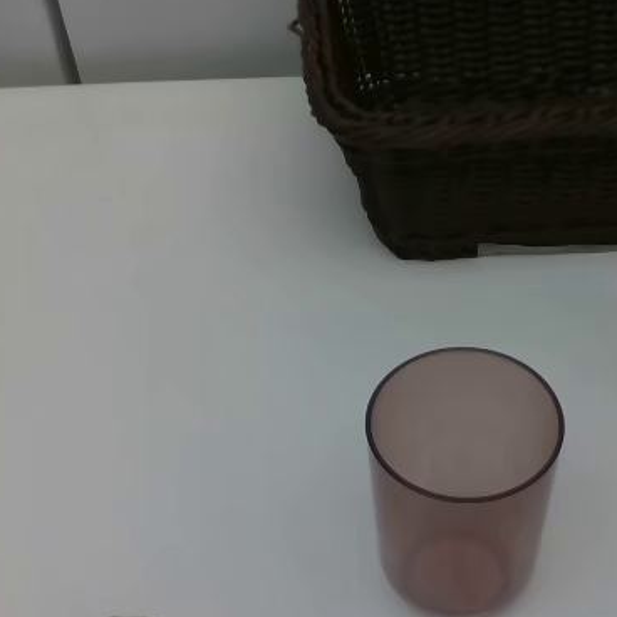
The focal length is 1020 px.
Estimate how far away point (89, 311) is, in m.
0.521
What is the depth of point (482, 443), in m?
0.402
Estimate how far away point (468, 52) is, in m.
0.633
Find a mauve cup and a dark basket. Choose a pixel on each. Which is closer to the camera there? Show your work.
Mauve cup: pixel (465, 425), depth ≈ 40.0 cm
Dark basket: pixel (495, 116), depth ≈ 46.8 cm
Comparison: 40.0 < 46.8
Closer to the camera: mauve cup
